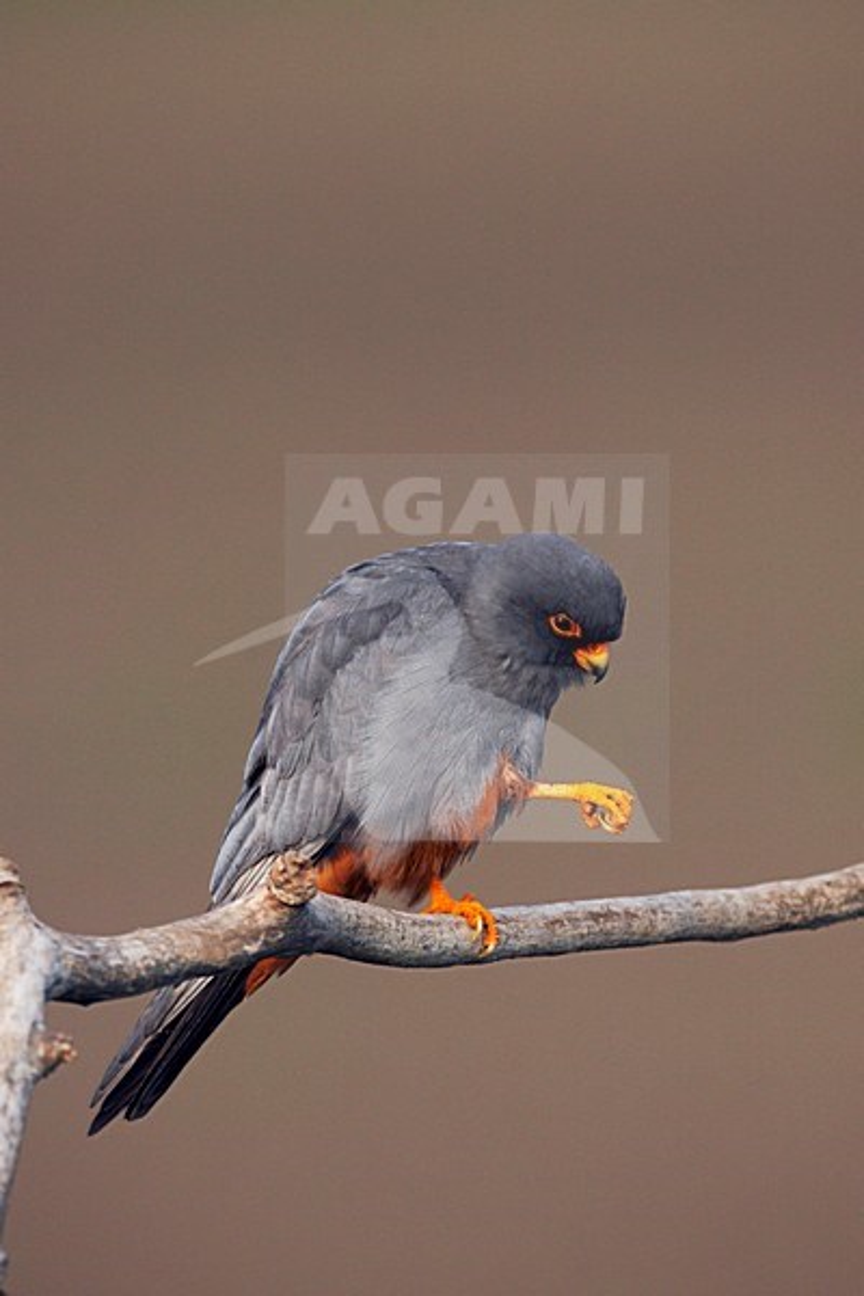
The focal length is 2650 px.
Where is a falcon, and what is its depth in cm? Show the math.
Location: (398, 750)
Edge pixels: (91, 1130), (571, 543)
Size in the image = √((571 − 91)² + (1130 − 543)²) = 758 px
Actual size ≈ 28.0 cm
Depth = focal length × actual size ÷ size in the image = 2650 × 28.0 ÷ 758 = 97.9 cm
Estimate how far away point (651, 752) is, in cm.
103.3
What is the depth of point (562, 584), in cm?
94.0
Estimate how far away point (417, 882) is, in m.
1.002
